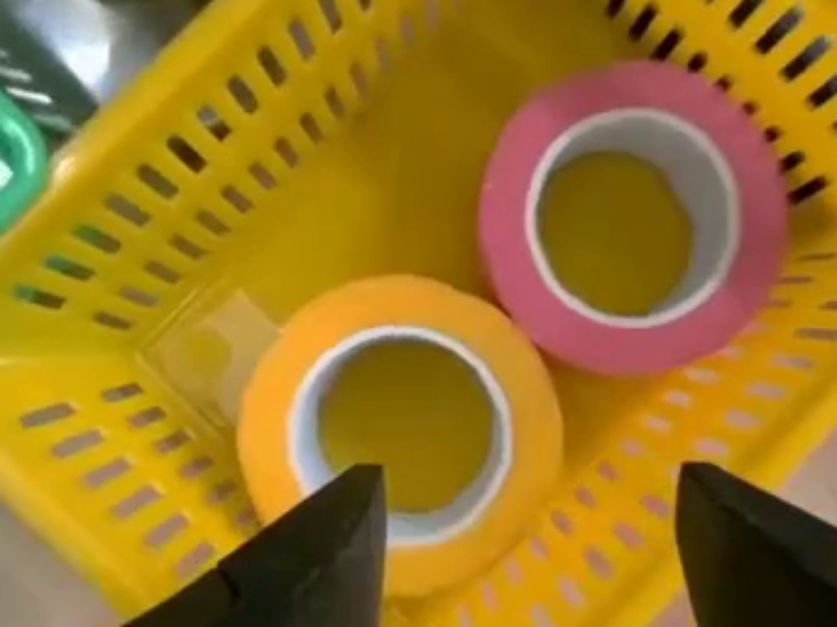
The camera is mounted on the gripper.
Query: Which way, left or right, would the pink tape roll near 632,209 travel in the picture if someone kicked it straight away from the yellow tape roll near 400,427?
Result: Right
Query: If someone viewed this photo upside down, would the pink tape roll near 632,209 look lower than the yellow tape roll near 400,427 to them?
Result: Yes
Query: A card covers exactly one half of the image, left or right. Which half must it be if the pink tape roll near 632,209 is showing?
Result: Left
